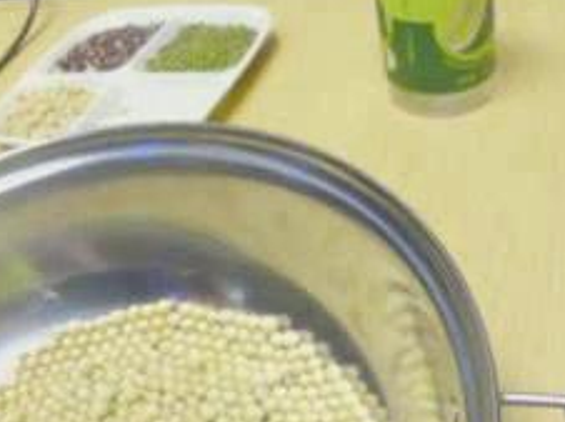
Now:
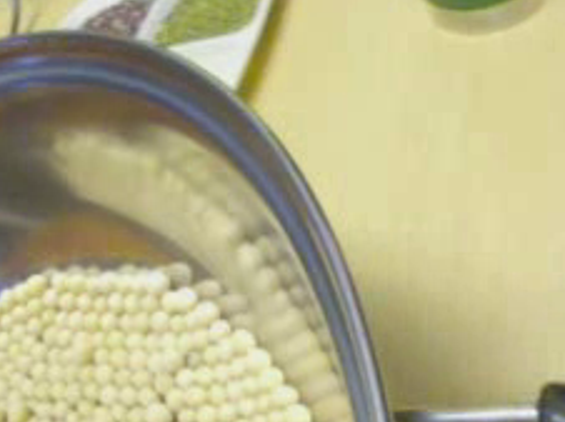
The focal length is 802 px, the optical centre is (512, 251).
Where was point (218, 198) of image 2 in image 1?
[292, 205]
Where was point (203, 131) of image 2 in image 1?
[303, 157]
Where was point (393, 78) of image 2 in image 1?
[395, 144]
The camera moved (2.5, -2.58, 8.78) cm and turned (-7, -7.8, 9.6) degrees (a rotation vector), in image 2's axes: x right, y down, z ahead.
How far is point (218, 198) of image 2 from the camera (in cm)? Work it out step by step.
Same point in image 1: (292, 205)
Lens distortion: too large to triangulate
Depth ≈ 17.4 cm
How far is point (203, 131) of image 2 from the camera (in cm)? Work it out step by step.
Same point in image 1: (303, 157)
Lens distortion: too large to triangulate
Depth ≈ 15.6 cm
